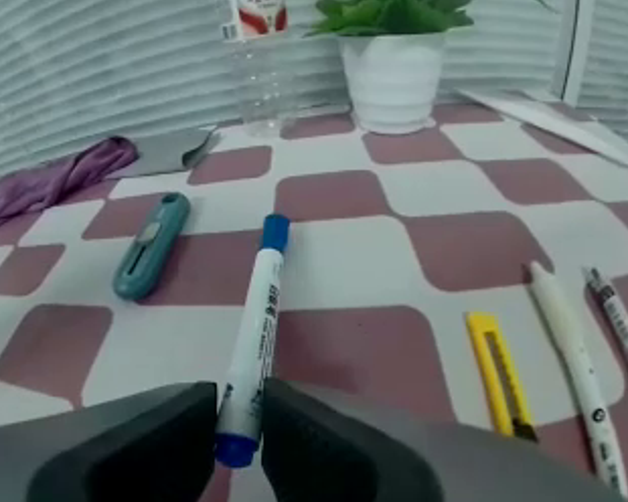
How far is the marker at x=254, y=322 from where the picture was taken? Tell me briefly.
About 12.6 cm.

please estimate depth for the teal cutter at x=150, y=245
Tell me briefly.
18.7 cm from the camera.

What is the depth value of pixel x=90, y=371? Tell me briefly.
The depth is 13.4 cm.

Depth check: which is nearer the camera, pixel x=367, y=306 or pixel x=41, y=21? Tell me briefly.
Pixel x=367, y=306 is closer to the camera.

